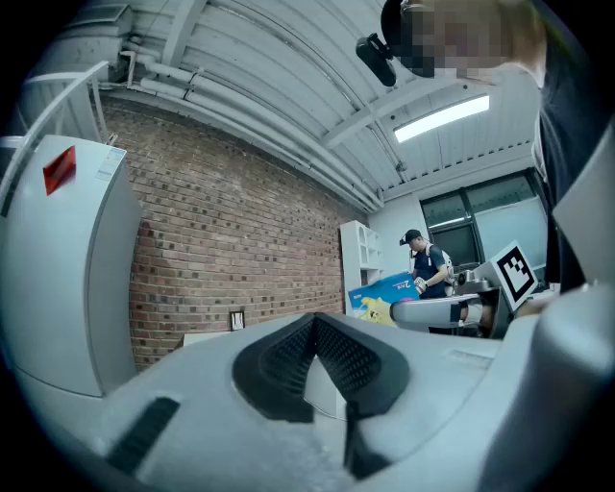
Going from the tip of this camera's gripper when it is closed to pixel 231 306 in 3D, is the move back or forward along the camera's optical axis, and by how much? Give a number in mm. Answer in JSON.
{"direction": "forward", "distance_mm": 849}

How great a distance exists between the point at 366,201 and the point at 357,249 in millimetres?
1224

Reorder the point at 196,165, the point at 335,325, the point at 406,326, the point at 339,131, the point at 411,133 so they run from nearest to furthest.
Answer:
the point at 335,325 → the point at 406,326 → the point at 196,165 → the point at 411,133 → the point at 339,131

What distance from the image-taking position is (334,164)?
1.719 metres

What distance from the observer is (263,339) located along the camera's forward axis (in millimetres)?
70

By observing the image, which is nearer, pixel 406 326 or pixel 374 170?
pixel 406 326

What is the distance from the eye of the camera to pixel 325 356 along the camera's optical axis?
0.089 meters

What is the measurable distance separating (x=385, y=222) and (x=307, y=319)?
3.199 m

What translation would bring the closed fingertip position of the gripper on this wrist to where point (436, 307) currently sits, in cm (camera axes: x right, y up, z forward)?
(12.8, -1.6, 1.1)

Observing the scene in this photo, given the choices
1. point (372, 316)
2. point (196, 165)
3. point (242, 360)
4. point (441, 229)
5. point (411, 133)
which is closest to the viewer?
point (242, 360)

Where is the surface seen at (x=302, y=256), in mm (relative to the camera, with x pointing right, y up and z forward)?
(-106, -142, 1573)

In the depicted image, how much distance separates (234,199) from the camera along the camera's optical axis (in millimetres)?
1148

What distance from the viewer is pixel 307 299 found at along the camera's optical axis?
1498mm

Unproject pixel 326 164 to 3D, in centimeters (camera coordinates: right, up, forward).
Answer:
(18.8, 103.3, 176.3)

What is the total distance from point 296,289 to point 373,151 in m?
2.280

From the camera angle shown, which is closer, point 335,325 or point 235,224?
point 335,325

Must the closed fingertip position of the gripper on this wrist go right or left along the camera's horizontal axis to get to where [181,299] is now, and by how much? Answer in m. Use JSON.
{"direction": "left", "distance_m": 0.874}

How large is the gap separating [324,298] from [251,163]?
171.3 cm

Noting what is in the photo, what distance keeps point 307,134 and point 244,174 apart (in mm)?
1022

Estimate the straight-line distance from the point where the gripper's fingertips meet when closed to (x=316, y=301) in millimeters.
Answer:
1588

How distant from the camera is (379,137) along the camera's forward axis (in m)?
1.698

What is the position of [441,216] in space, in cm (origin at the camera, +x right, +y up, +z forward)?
(258.1, 52.9, 229.4)

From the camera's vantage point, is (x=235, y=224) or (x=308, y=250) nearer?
(x=235, y=224)

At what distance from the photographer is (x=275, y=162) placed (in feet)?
5.124

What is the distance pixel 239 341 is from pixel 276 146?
69.27 inches

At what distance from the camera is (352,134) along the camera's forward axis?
4.791 ft

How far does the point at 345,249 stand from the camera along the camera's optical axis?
78.47 inches
